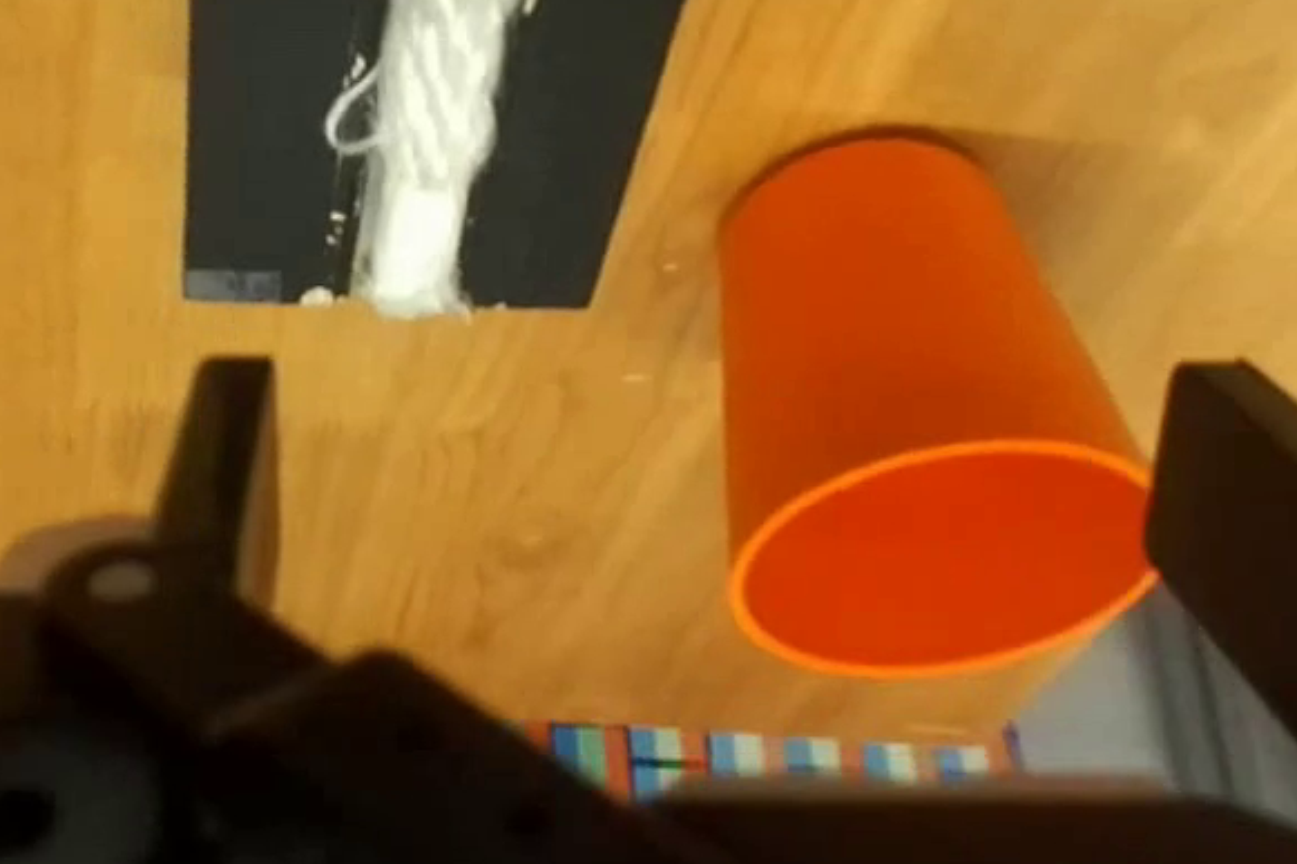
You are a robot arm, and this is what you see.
Prompt: How wide is the orange cup, so I know how far to open the claw? Use centimeters.
Response: approx. 6.7 cm

Prompt: How long does the orange cup measure from end to end? Use centimeters.
Response: approx. 10.3 cm

Prompt: What's the distance from my viewpoint to the orange cup? Use centimeters.
Response: approx. 26.2 cm

